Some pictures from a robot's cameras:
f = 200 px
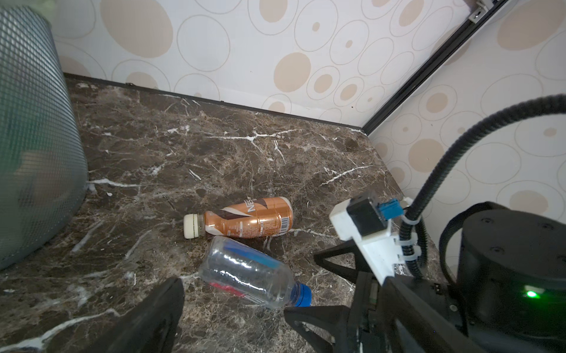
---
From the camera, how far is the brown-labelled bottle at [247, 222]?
About 29.4 cm.

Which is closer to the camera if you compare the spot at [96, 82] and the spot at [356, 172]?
The spot at [96, 82].

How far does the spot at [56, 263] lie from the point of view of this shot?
About 21.9 cm.

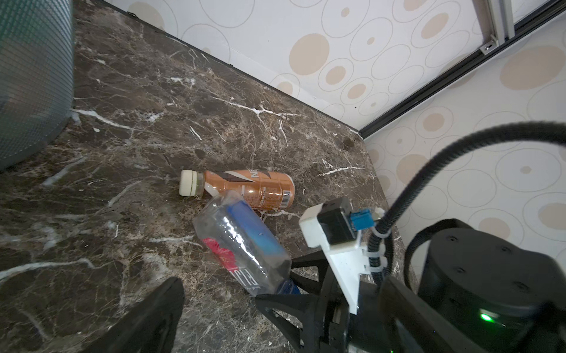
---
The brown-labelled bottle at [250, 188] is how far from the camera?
About 27.6 cm.

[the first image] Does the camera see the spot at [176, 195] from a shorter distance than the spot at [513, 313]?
No.

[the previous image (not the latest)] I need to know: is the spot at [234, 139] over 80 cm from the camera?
No.

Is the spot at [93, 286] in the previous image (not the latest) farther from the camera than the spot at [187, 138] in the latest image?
No.

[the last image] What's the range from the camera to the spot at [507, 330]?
About 11.1 cm.

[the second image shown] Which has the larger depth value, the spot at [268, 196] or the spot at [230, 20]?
The spot at [230, 20].

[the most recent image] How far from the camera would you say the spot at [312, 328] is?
About 17.0 cm.

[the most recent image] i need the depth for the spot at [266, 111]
About 46.0 cm.

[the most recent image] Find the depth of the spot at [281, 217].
About 36.2 cm.

